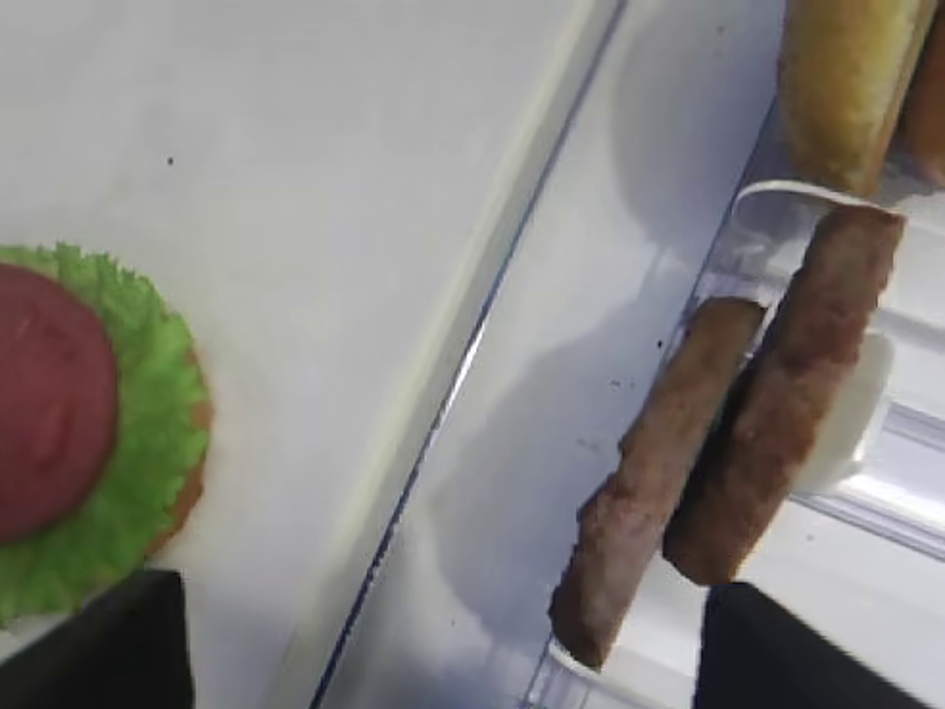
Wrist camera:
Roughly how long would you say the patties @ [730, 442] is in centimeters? About 8.3 centimeters.
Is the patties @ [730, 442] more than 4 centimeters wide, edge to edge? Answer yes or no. No.
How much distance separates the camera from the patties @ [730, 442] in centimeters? About 17.8 centimeters.
